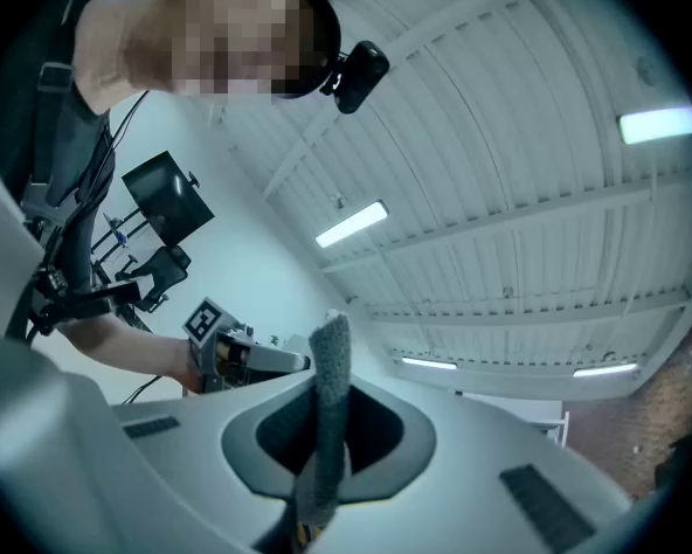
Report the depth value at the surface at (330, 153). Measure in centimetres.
Roughly 182.9 centimetres from the viewpoint.
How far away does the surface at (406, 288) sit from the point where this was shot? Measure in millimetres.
Roughly 2692 millimetres from the viewpoint.
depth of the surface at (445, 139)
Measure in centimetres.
Close to 122.1 centimetres.
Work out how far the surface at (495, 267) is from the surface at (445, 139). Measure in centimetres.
Looks like 144.2 centimetres.
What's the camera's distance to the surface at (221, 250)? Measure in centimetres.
About 212.4 centimetres from the camera.
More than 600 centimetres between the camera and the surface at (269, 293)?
no
